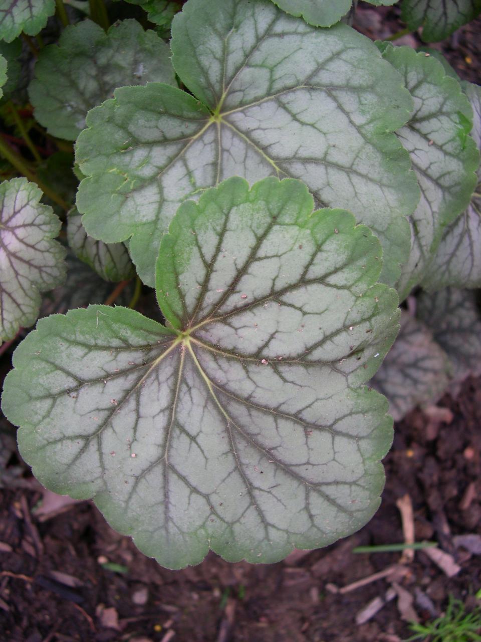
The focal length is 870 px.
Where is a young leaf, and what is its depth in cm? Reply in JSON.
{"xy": [93, 71], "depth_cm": 23.2}
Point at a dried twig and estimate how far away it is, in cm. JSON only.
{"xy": [407, 526], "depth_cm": 28.7}
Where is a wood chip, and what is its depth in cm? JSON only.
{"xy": [380, 575], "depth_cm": 28.2}
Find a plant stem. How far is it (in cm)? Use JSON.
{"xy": [394, 547], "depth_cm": 28.1}
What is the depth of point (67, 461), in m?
0.206
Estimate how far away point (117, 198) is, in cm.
21.0
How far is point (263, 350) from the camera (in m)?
0.205
